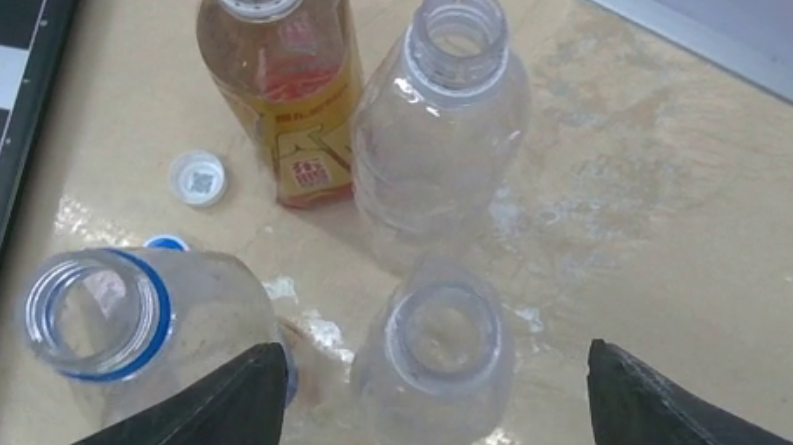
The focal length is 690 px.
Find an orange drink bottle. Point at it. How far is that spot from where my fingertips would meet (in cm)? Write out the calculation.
Where the fingertips would meet: pixel (435, 359), depth ≈ 14.9 cm
Orange drink bottle: pixel (275, 42), depth ≈ 24.0 cm
Forward = object depth − fingertip depth = 24.0 − 14.9 = 9.1 cm
Right of the fingertips ≈ -5.7 cm
Down from the fingertips ≈ -10.0 cm
Total distance = √(forward² + right² + down²) = √(9.1² + (-5.7)² + (-10.0)²) = 14.7 cm
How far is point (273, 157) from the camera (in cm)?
30.2
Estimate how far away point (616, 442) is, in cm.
12.6
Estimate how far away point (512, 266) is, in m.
0.392
